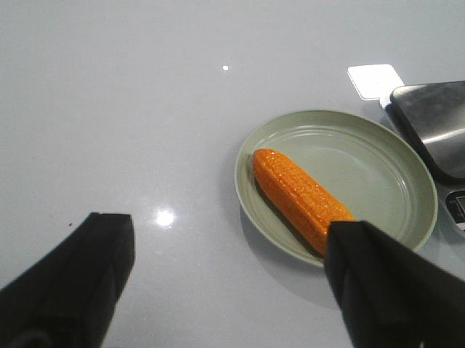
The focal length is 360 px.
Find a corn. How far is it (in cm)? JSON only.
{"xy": [306, 203], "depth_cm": 31.9}
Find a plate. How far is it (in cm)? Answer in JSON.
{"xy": [368, 168], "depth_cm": 38.9}
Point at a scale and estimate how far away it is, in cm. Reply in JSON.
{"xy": [426, 112], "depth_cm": 40.5}
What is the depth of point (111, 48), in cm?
53.5
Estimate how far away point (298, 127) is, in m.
0.415
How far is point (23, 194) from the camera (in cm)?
36.9
